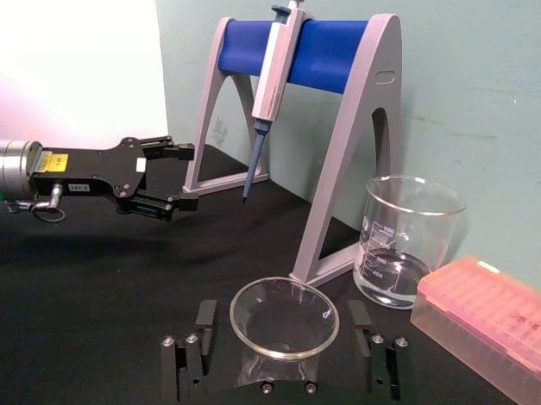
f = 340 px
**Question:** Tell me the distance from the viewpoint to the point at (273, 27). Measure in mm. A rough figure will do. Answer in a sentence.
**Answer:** That's 361 mm.

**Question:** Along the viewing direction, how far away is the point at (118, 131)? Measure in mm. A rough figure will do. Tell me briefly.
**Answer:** Estimated at 1004 mm.

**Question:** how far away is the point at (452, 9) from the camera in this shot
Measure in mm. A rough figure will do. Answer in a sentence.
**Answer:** The point at (452, 9) sits about 331 mm away.

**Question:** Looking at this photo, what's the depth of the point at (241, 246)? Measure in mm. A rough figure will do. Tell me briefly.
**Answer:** 443 mm from the camera.

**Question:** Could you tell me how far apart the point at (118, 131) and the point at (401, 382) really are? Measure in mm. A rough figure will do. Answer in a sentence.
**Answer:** My estimate is 1051 mm.

